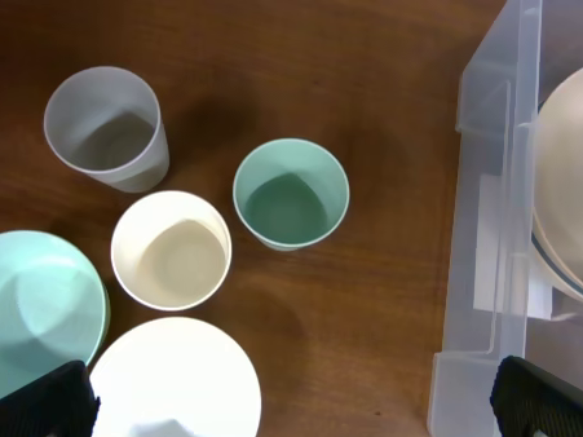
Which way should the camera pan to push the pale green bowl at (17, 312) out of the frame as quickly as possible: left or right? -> right
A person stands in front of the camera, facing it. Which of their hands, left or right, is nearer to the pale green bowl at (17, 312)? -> right
